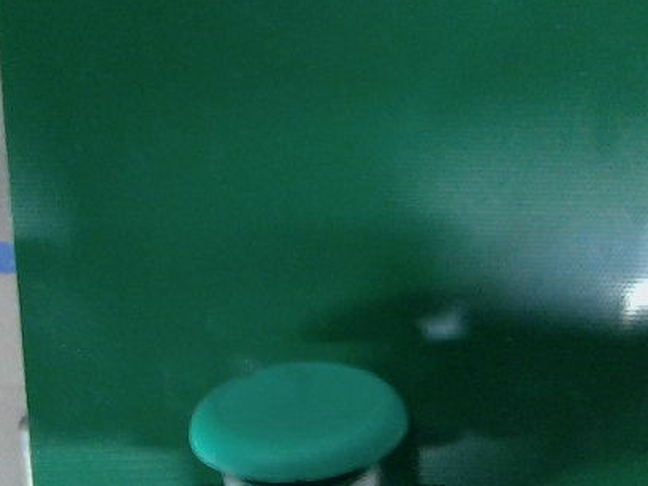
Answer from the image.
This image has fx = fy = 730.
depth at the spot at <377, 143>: 149mm
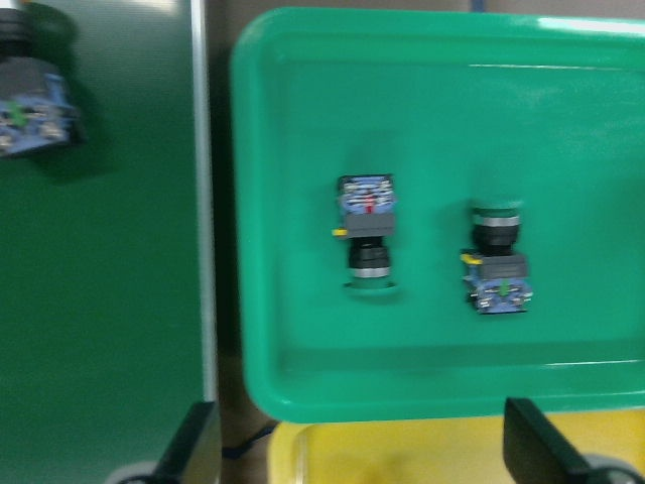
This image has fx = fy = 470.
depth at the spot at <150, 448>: 261mm
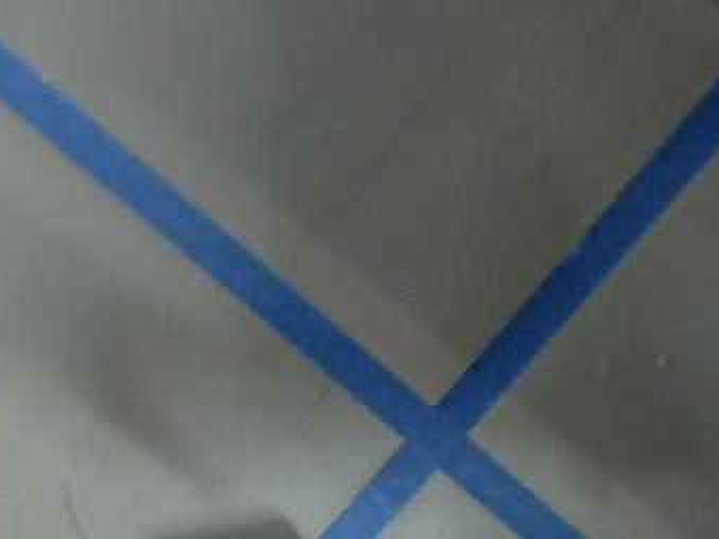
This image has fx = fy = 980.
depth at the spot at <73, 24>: 218mm
